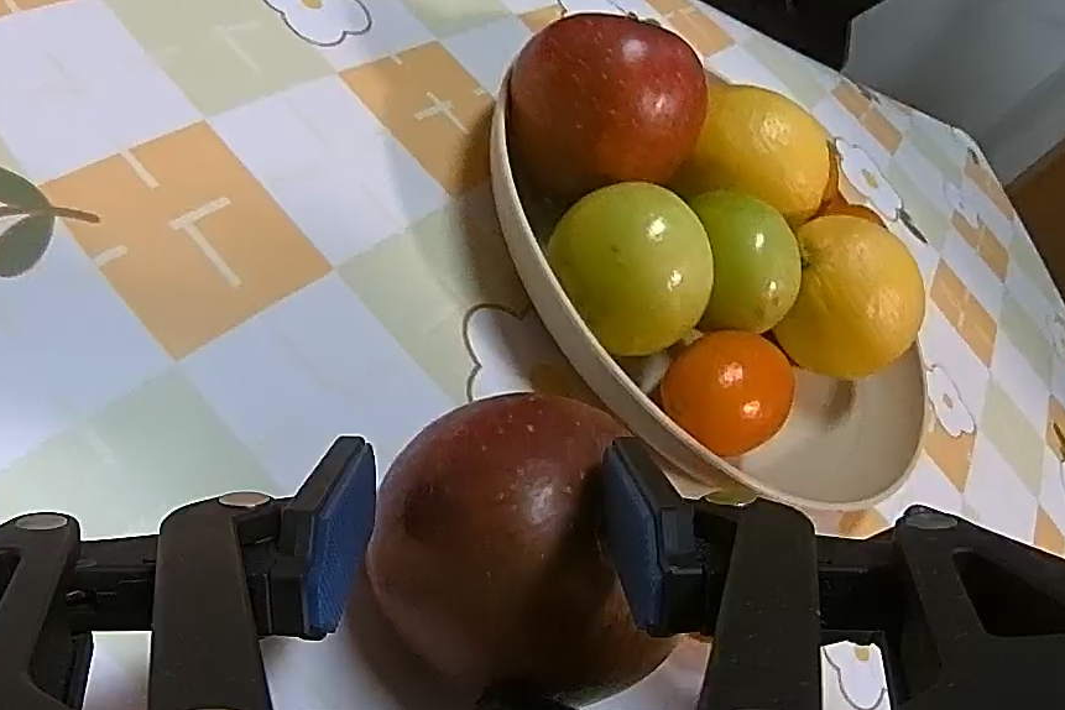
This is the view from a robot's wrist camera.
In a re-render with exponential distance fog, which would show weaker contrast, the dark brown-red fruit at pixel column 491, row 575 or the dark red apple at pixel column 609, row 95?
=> The dark red apple
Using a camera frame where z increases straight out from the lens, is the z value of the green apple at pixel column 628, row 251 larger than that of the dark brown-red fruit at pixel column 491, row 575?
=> Yes
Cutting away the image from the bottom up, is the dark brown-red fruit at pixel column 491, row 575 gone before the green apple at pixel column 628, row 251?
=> Yes
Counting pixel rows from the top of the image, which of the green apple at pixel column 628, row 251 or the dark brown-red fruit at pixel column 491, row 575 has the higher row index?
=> The dark brown-red fruit
